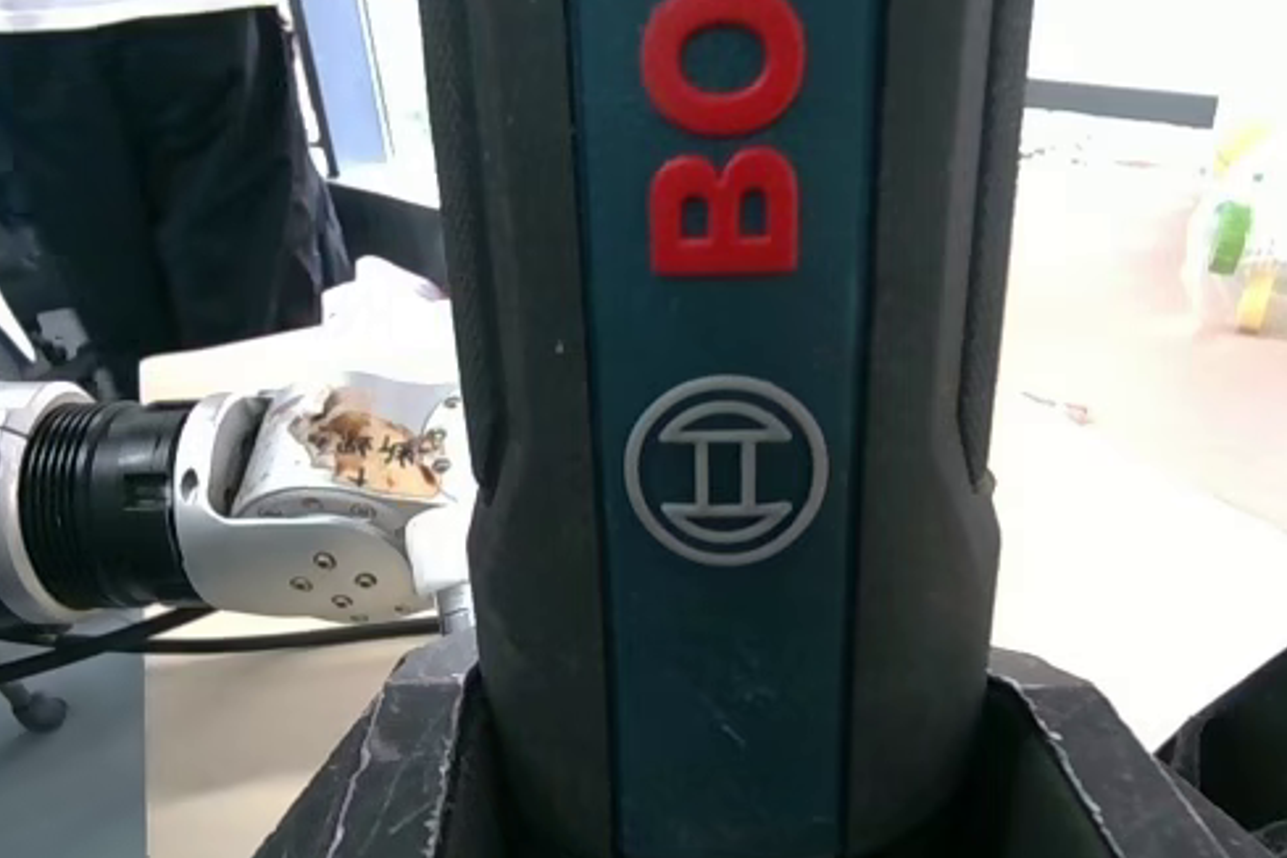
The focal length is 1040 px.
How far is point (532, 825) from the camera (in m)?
0.07
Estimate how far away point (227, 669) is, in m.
0.35
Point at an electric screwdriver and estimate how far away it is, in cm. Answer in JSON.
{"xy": [730, 135], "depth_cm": 5.5}
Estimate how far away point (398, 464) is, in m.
0.27
